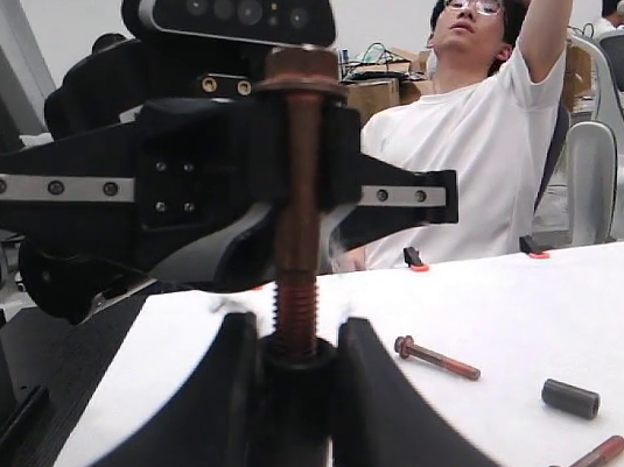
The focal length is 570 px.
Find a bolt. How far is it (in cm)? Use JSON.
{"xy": [406, 348], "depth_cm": 47.9}
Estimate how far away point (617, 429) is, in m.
0.37
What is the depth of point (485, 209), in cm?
87.6
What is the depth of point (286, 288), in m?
0.11
